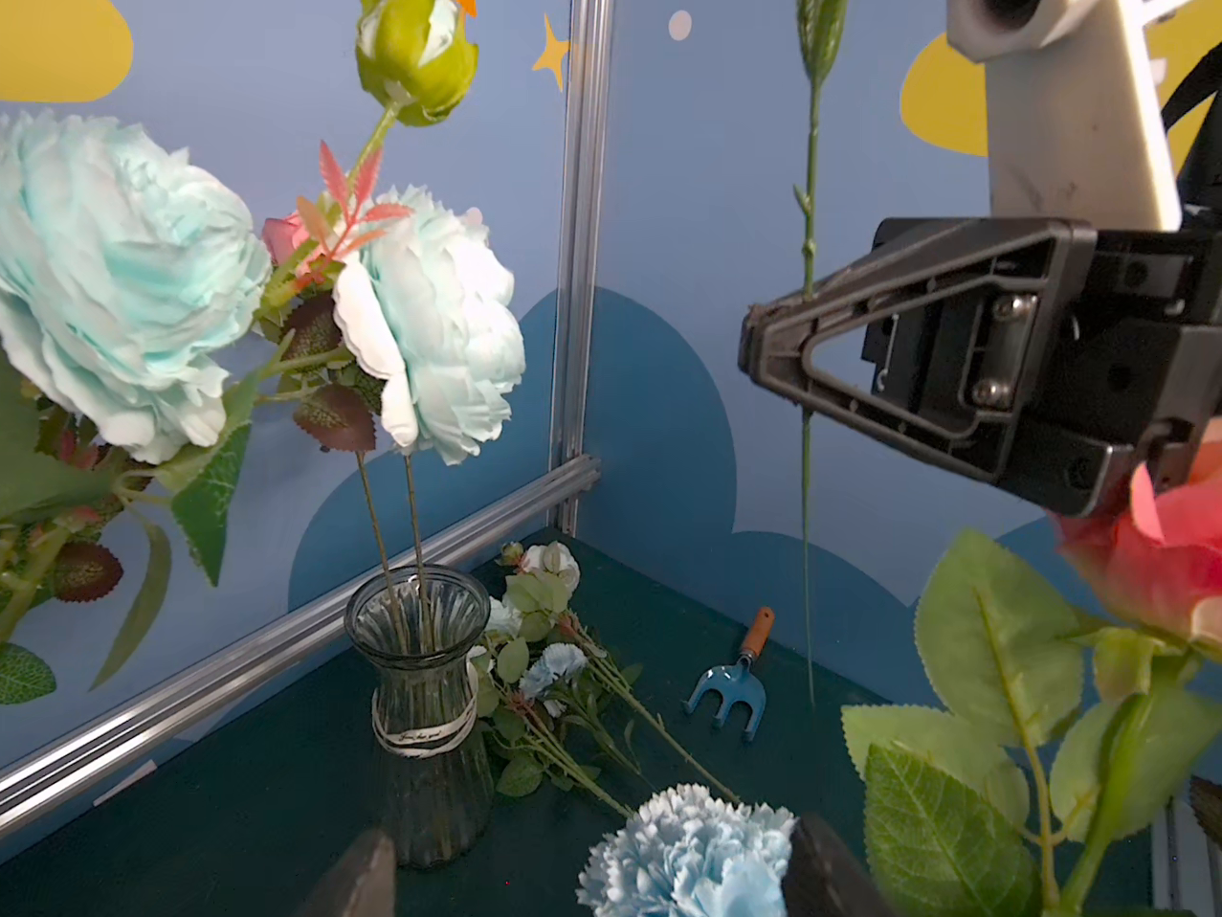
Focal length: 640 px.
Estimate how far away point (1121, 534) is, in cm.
16.8
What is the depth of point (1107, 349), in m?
0.160
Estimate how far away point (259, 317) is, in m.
0.167
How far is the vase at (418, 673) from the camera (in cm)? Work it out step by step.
Real size ≈ 21.2 cm
Edges: (416, 569), (422, 866)
Apparent size = √((422 − 416)² + (866 − 569)²) = 297 px
Distance from the camera = focal length × real size ÷ apparent size = 640 × 21.2 ÷ 297 = 45.7 cm
